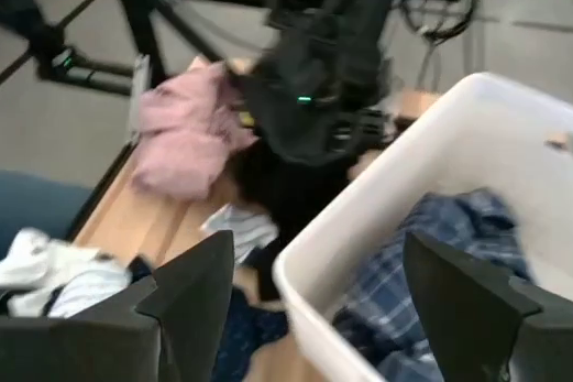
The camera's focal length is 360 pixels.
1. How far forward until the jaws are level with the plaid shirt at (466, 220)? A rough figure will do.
12 inches
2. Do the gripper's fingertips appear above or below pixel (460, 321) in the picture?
Above
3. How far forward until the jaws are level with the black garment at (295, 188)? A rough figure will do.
13 inches
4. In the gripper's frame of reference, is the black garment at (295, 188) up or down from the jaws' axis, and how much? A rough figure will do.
4 inches down
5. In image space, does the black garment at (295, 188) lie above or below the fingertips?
Above
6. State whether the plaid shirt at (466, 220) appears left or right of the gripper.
Right
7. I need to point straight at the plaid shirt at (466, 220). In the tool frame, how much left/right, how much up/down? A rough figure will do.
9 inches right, 6 inches down
